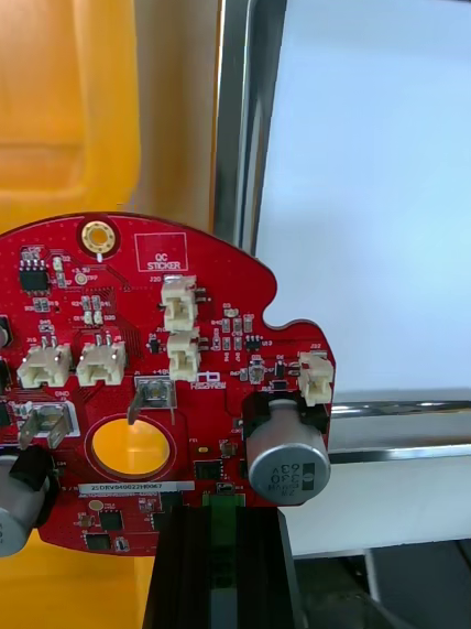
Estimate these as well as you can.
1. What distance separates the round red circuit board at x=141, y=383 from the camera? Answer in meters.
Somewhere near 0.095 m.
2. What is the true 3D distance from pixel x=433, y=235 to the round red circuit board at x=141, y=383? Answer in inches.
approx 7.7 in
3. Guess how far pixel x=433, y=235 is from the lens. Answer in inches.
9.1 in or so.
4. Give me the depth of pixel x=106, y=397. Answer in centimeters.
9.5 cm.
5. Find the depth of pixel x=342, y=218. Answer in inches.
The depth is 8.7 in.
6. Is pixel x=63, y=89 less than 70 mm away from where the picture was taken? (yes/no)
No
